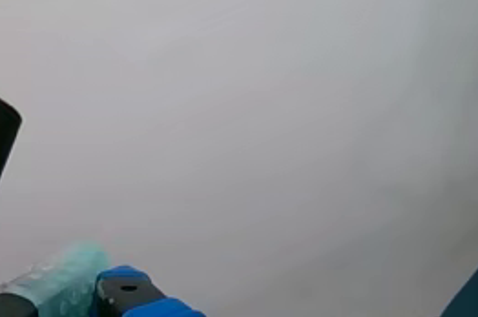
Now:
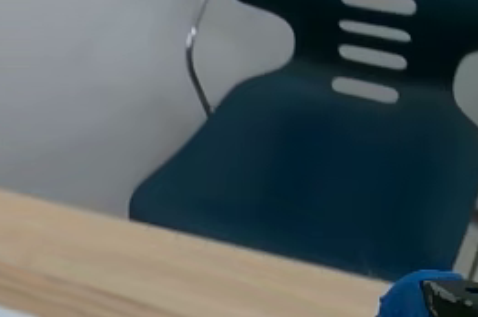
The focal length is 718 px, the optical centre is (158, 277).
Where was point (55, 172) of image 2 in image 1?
[339, 273]
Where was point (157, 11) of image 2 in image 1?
[447, 99]
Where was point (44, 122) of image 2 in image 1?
[326, 227]
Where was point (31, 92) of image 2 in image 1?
[311, 199]
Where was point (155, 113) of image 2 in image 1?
[448, 203]
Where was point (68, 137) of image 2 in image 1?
[351, 238]
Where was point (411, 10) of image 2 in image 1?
out of view
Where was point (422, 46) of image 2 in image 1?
out of view
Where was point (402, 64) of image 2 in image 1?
out of view
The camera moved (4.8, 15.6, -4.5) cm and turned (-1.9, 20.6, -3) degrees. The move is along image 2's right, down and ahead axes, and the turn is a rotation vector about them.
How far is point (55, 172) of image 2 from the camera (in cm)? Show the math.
Same point in image 1: (339, 273)
Lens distortion: small
With the camera's turn undone = (339, 273) rotated by (1.9, -20.6, 3) degrees = (78, 252)
Parallax in y = 252 - 172 = 80 px
Pixels from centre = 252 - 277 = -25 px
Depth = (focal length · move down - pixels from centre · move ahead) / parallax = (718 · 15.6 - (-25) · (-4.5)) / 80 = (11200.8 - 112.5) / 80 = 11088.3 / 80 = 138.6 cm
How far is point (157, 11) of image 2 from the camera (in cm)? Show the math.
Same point in image 1: (447, 99)
Lens distortion: small
With the camera's turn undone = (447, 99) rotated by (1.9, -20.6, 3) degrees = (185, 95)
Parallax in y = 95 - 11 = 84 px
Pixels from centre = 95 - 277 = -182 px
Depth = (focal length · move down - pixels from centre · move ahead) / parallax = (718 · 15.6 - (-182) · (-4.5)) / 84 = (11200.8 - 819) / 84 = 10381.8 / 84 = 123.6 cm
